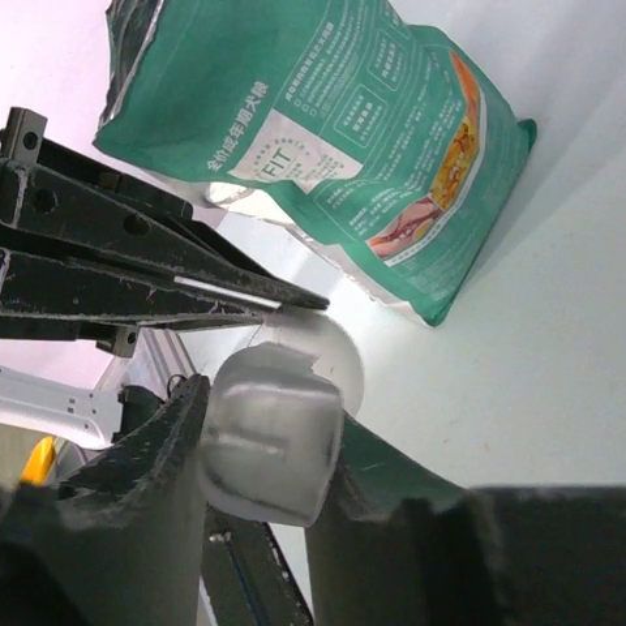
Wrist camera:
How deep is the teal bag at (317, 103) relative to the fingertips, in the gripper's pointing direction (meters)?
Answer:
Around 0.23 m.
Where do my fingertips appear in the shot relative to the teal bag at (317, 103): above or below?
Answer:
Below.
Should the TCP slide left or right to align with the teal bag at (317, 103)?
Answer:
Right.
